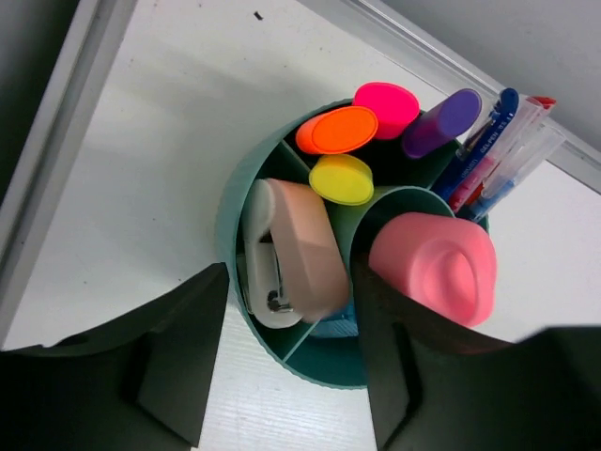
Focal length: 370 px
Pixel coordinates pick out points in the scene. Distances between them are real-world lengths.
range the spot at column 569, row 275 to the spot at column 486, row 132: 32.6cm.
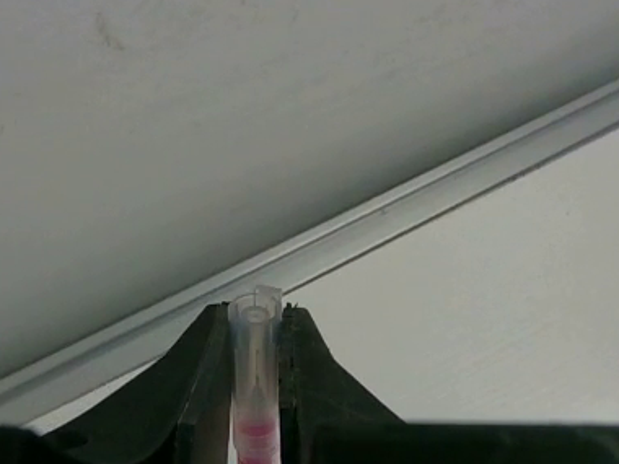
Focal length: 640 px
range the spot at column 388, row 357 to the spot at column 580, row 411: 12.8cm.
